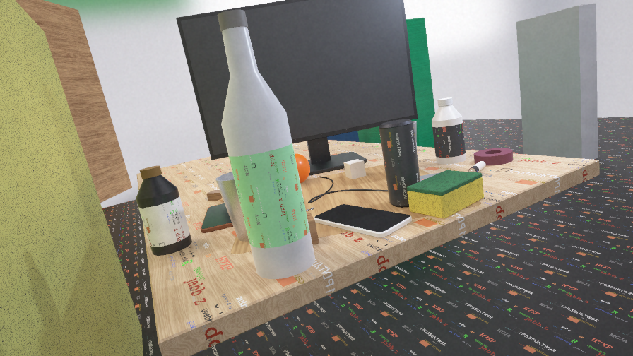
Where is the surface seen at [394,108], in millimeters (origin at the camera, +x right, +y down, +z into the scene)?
(214, -191, 1027)

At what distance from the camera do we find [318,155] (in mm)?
1032

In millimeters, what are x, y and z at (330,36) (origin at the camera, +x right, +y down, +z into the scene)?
(37, -364, 964)

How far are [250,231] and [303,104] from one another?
0.61 meters

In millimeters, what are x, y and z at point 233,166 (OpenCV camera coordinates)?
(-94, -13, 425)

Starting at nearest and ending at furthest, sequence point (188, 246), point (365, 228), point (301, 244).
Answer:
point (301, 244)
point (365, 228)
point (188, 246)

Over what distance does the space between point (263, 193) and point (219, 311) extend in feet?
0.43

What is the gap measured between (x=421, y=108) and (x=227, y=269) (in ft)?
7.29

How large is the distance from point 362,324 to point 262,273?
1118 mm

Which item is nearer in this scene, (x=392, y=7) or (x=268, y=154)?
(x=268, y=154)

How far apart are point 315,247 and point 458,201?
0.21 metres

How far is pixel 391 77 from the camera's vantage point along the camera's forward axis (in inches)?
39.70

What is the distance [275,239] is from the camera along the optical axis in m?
0.43

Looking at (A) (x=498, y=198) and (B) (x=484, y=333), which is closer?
(A) (x=498, y=198)

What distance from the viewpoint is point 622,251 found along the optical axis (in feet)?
5.25

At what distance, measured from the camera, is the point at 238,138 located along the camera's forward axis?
1.329 ft

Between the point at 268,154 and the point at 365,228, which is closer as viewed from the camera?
the point at 268,154

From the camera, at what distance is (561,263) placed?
1597mm

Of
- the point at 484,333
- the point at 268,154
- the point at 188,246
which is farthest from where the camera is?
the point at 484,333

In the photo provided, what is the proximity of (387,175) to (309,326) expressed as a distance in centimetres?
108.3

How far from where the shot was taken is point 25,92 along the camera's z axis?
0.87 metres

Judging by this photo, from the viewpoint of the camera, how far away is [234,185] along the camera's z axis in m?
0.55

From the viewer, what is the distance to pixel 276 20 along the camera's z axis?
938 mm
